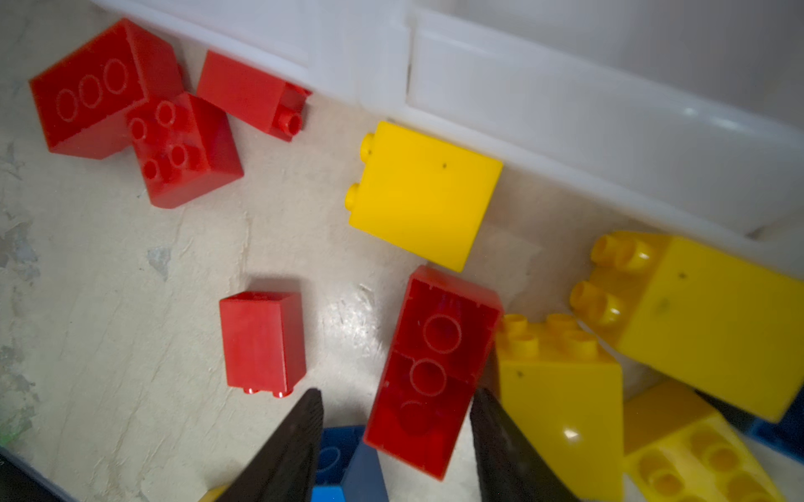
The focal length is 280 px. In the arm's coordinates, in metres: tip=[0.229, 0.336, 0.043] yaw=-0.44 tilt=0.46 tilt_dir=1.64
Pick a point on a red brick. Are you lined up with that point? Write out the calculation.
Red brick: pixel (434, 347)
Going straight down, the gripper lands at: (405, 394)
Error right in the image: about 0.011 m
Error up in the image: about 0.019 m
Image right, in the arm's axes = (cos(yaw), sin(yaw)) = (cos(-0.44), sin(-0.44)) = (0.905, -0.426)
Image up, in the arm's axes = (-sin(yaw), cos(yaw)) = (0.426, 0.905)
Move = error right * image right + error up * image up = 0.011 * (0.905, -0.426) + 0.019 * (0.426, 0.905) = (0.018, 0.013) m
Target = tip + move = (0.229, 0.336) + (0.018, 0.013) = (0.247, 0.349) m
Length of the move = sqrt(0.018^2 + 0.013^2) = 0.022 m
Lined up (within 0.02 m)? 0.022 >= 0.02, so no
